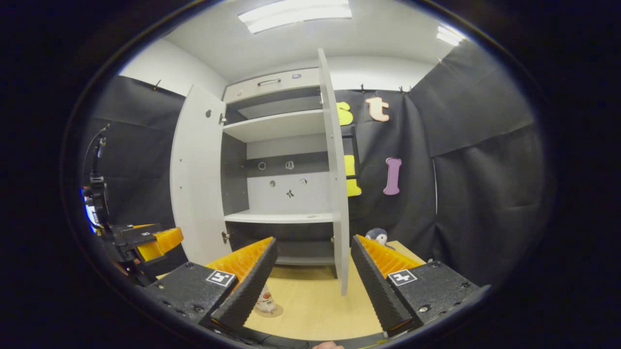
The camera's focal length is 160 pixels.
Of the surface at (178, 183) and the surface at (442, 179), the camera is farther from the surface at (442, 179).
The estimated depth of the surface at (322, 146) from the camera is 0.817 m.
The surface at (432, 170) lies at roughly 0.939 m from the camera.
